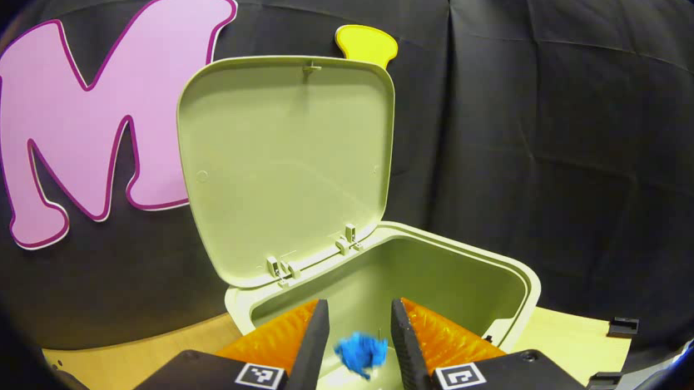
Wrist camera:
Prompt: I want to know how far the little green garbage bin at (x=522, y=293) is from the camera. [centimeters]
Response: Approximately 17.1 cm.

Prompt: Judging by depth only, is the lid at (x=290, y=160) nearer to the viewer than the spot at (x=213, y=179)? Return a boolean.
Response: False

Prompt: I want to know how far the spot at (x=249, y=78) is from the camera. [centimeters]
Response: Depth: 15.6 cm.

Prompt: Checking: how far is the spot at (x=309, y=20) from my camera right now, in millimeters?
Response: The camera is 329 mm from the spot at (x=309, y=20).

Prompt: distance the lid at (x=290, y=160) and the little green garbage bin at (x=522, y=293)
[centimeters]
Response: It's about 22.7 cm.

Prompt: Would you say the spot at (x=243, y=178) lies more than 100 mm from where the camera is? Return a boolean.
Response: True

